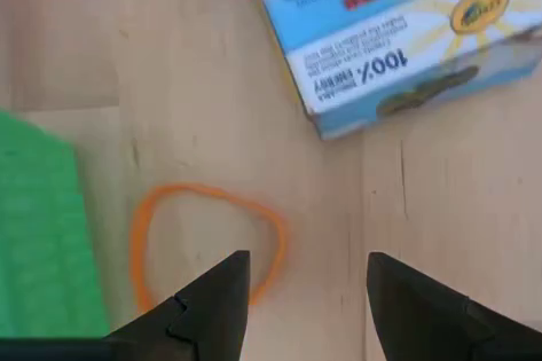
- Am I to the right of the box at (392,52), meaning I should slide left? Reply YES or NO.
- NO
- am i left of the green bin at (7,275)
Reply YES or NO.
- NO
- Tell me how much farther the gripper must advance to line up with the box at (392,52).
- ~1.7 centimeters
